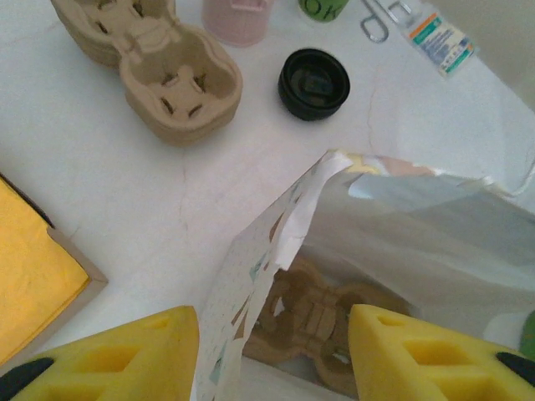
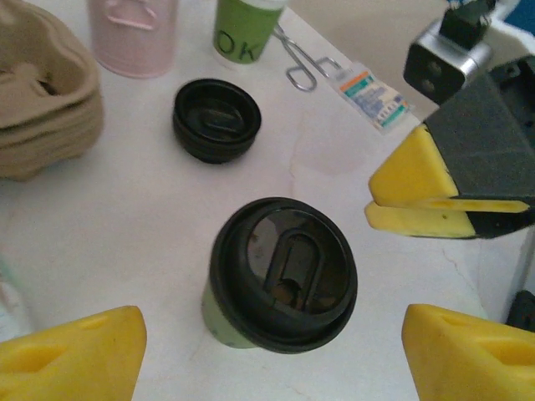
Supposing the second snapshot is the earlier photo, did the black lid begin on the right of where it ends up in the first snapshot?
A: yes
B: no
B
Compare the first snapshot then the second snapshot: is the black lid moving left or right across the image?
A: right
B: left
B
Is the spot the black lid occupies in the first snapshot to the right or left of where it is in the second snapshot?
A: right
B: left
A
